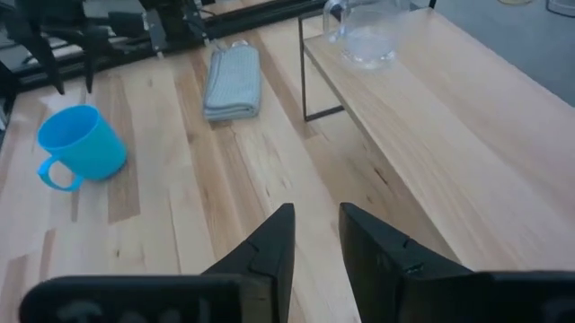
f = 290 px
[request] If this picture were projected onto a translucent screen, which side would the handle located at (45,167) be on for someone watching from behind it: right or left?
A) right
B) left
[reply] A
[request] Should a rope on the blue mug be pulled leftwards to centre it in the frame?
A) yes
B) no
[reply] B
